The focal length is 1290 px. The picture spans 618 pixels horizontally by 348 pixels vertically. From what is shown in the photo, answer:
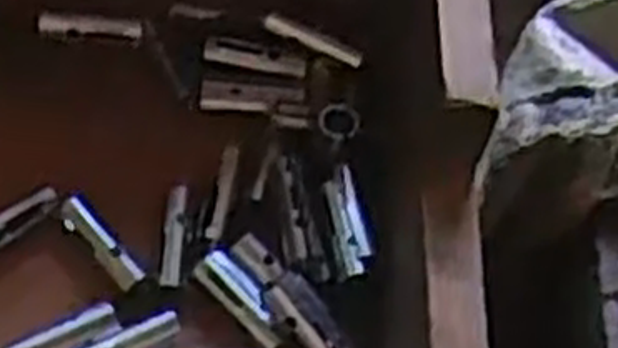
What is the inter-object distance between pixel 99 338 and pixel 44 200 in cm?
5.1

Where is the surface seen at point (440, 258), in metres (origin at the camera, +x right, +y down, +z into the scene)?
(0.038, 0.024, 0.376)

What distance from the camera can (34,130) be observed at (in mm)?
438

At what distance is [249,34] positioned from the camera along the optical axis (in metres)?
0.460

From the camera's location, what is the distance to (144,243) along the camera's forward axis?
0.425 m

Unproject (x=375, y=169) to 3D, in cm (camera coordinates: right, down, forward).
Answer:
(2.2, -0.2, 44.5)

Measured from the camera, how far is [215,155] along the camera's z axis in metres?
0.437

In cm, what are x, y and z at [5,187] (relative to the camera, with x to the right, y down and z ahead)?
(-10.2, 0.4, 42.9)

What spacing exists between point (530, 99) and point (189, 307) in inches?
5.27

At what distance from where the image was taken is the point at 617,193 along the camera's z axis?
0.414 meters

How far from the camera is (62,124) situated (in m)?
0.441

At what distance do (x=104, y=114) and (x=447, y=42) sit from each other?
0.412 feet

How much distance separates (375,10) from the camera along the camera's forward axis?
45.5 cm

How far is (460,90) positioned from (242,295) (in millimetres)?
93

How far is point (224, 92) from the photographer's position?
17.60 inches

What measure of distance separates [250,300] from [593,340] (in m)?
0.105

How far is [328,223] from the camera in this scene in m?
0.419

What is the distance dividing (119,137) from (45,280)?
6.0 centimetres
